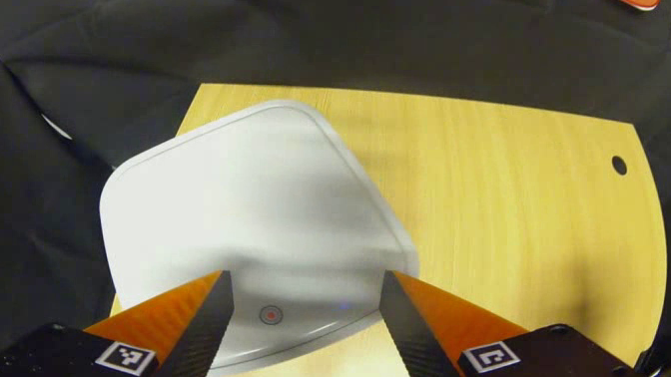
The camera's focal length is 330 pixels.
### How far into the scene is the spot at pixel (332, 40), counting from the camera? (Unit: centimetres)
Roughly 42.8 cm.

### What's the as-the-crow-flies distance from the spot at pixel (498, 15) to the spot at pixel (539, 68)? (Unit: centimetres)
16.4 cm or so.

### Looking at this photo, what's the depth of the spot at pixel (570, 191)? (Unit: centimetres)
About 52.6 cm from the camera.

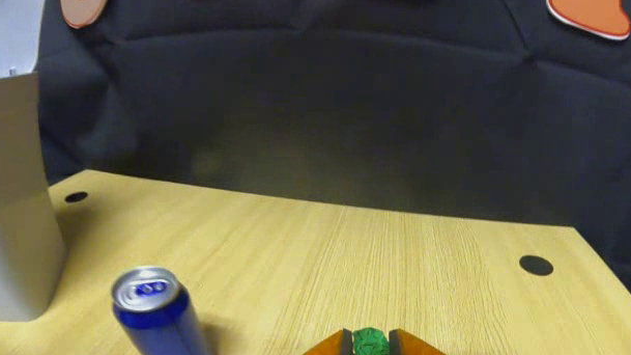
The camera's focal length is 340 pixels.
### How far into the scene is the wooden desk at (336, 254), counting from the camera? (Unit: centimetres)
Roughly 42.2 cm.

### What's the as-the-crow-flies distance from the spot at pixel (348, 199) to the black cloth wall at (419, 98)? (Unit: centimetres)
22.1 cm or so.

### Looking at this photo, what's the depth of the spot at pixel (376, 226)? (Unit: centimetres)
About 49.2 cm from the camera.

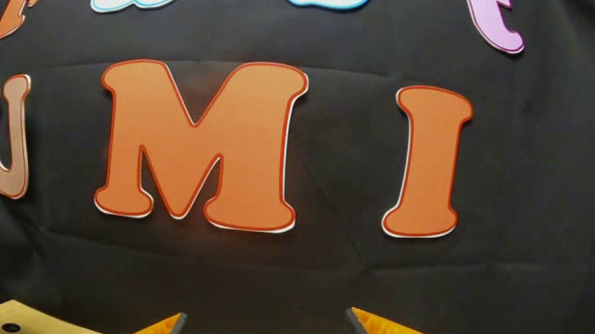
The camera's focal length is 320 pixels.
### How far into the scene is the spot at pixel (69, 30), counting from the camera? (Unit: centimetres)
Roughly 47.1 cm.

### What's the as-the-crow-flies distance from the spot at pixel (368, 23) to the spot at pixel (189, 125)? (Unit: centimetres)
37.6 cm or so.

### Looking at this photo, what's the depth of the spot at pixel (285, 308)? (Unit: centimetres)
About 51.0 cm from the camera.

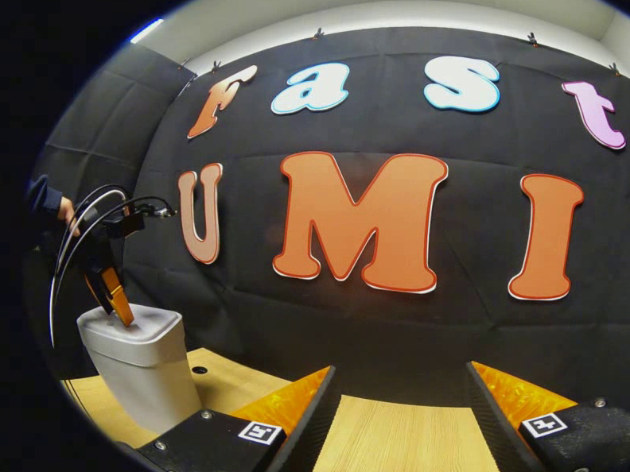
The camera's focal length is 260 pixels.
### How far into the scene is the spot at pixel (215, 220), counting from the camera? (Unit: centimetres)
Roughly 66.5 cm.

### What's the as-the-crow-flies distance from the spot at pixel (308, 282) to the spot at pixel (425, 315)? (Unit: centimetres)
26.2 cm or so.

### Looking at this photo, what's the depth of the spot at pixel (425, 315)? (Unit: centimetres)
About 44.5 cm from the camera.

